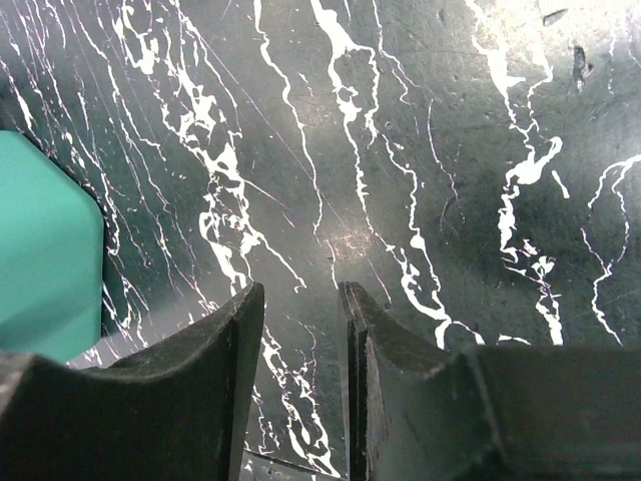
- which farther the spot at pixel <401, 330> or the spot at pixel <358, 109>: the spot at pixel <358, 109>
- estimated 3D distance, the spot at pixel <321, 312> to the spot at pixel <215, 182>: 4 inches
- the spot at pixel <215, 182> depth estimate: 10 inches
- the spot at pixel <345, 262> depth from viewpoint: 8 inches
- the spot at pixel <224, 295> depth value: 11 inches
